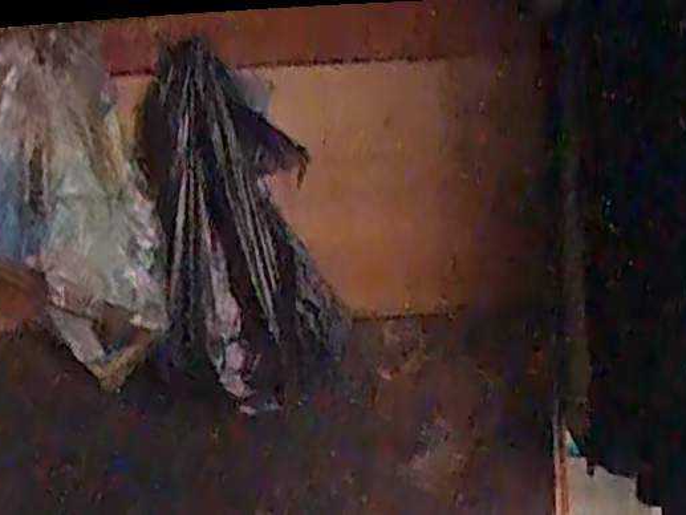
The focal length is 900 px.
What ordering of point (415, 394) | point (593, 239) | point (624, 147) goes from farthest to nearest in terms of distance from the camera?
1. point (415, 394)
2. point (593, 239)
3. point (624, 147)

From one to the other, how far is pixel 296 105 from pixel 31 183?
0.189 m

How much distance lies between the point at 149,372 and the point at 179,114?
183 mm

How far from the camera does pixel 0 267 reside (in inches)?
25.76

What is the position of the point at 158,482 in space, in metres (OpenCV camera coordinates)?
(-0.139, 0.170, 0.683)

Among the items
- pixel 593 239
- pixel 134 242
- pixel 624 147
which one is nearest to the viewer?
pixel 624 147

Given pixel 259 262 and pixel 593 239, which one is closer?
pixel 593 239

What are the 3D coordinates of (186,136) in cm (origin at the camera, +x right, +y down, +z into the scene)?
(-10.9, -8.4, 62.8)

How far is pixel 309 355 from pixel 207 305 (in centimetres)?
8.0

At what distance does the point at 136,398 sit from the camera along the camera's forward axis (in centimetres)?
65.8

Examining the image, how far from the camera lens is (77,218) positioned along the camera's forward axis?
0.594 meters

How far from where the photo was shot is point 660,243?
44.6cm

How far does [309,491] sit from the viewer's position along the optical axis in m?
0.668

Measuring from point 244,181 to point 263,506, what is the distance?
243mm

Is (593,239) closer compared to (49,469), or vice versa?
(593,239)

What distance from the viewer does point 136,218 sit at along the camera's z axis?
2.017 feet

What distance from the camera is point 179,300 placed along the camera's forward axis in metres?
0.637

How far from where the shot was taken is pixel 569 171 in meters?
0.430

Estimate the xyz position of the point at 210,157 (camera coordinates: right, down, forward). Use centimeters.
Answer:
(-9.3, -7.0, 63.0)

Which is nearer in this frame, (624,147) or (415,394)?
(624,147)

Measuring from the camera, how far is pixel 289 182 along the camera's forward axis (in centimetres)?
64.7

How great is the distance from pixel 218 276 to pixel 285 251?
51 millimetres

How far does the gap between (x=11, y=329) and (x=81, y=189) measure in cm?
14.2
